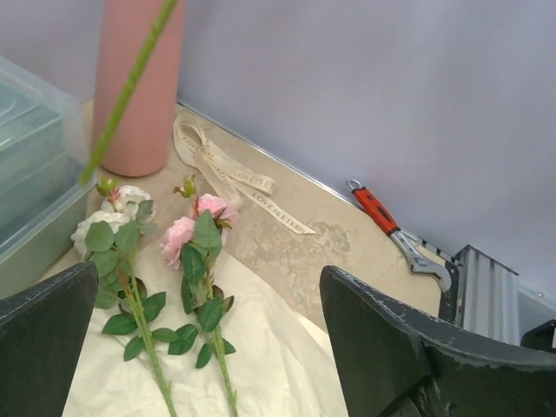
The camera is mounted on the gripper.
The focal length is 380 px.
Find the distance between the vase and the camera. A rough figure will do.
562 mm
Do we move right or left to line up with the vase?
left
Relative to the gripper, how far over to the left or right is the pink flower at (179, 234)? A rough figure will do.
left 53 mm
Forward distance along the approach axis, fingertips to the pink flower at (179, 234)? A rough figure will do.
218 mm
